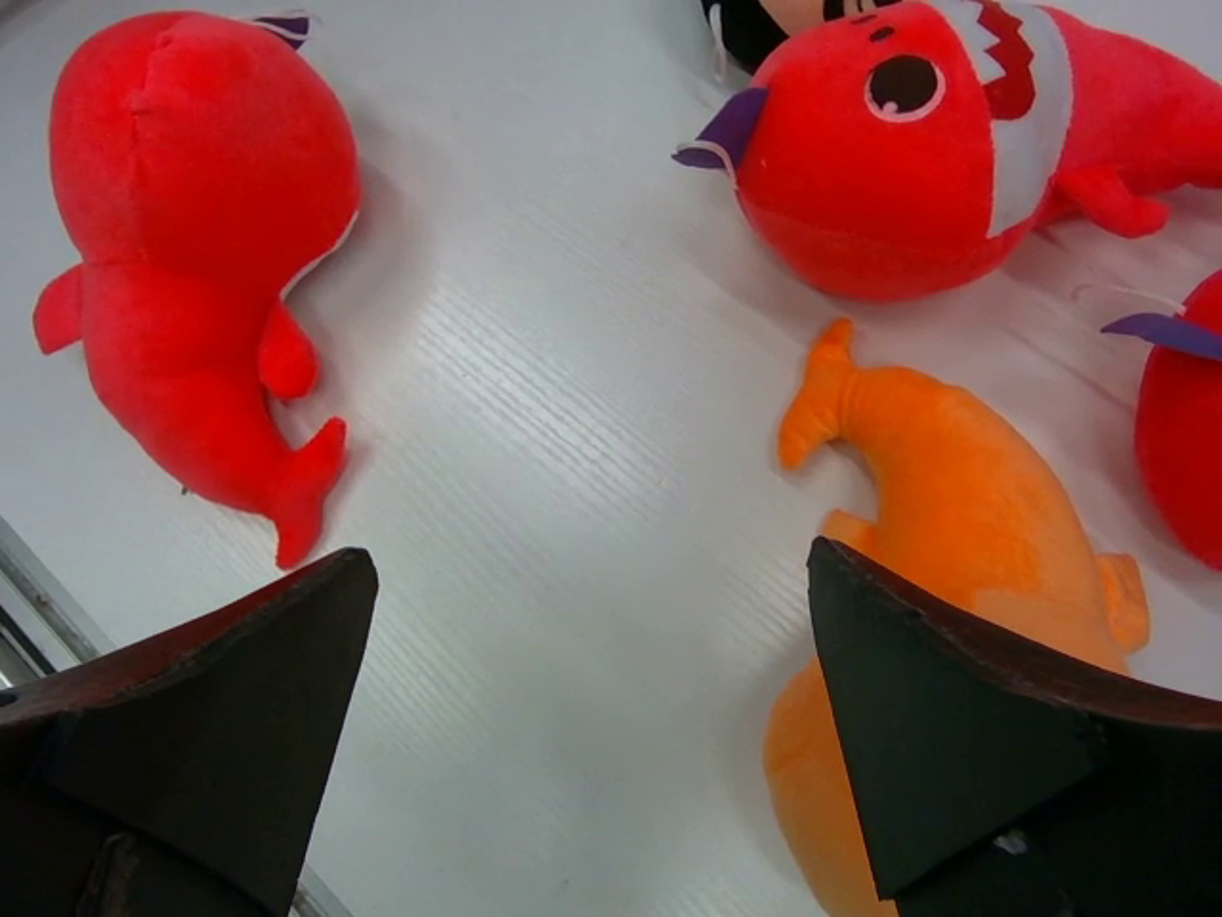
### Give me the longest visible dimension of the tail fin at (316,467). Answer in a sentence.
The actual length of the tail fin at (316,467) is close to 0.068 metres.

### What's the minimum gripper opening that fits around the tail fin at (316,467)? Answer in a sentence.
The tail fin at (316,467) is roughly 0.019 metres across.

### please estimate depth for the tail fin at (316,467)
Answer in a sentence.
The distance between the lens and the tail fin at (316,467) is 0.321 metres.

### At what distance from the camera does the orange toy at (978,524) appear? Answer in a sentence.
The distance between the lens and the orange toy at (978,524) is 0.242 metres.

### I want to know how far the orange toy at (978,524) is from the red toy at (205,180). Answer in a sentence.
As the crow flies, the orange toy at (978,524) to the red toy at (205,180) is 0.298 metres.

